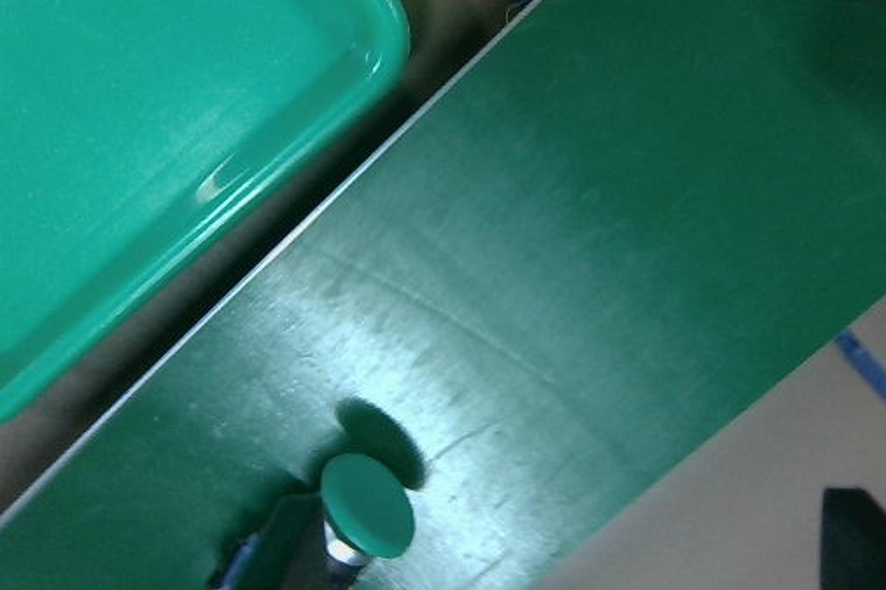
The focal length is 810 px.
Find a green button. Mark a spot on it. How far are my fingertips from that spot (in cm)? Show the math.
Where the fingertips would meet: at (569, 517), depth ≈ 16.0 cm
Green button: at (370, 512), depth ≈ 27.4 cm
Ahead = object depth - fingertip depth = 27.4 - 16.0 = 11.4 cm
Right of the fingertips ≈ -6.0 cm
Down from the fingertips ≈ 4.1 cm
Distance = √(ahead² + right² + down²) = √(11.4² + (-6.0)² + 4.1²) = 13.5 cm
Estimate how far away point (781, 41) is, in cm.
25.1
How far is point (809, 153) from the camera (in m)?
0.261
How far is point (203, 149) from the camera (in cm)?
31.8
